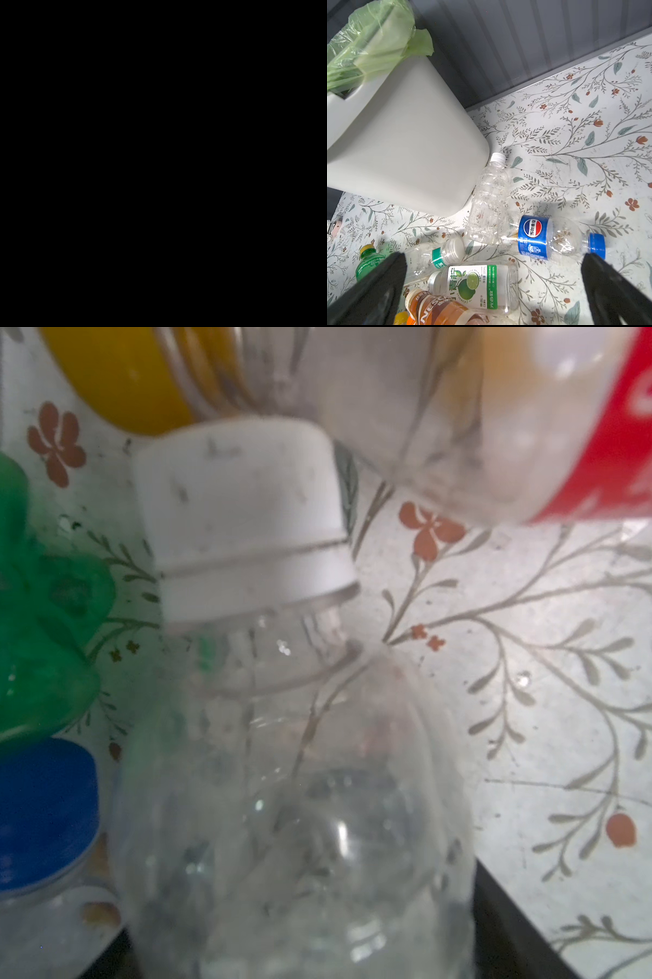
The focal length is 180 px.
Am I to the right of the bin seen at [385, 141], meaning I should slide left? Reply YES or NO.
YES
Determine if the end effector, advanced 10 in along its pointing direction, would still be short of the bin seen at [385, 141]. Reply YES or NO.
NO
